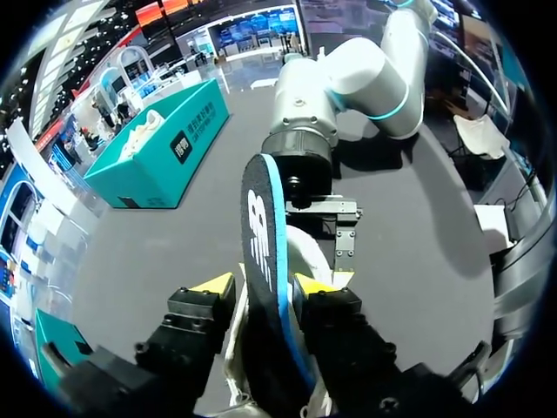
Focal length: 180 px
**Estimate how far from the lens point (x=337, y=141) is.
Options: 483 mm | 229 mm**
229 mm

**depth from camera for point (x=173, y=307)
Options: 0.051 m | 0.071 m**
0.071 m

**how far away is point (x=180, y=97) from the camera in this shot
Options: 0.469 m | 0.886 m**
0.469 m

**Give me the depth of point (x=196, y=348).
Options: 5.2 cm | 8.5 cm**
5.2 cm

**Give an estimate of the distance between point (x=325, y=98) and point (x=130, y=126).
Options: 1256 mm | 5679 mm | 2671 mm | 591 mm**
591 mm

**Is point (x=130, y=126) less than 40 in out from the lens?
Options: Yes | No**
Yes

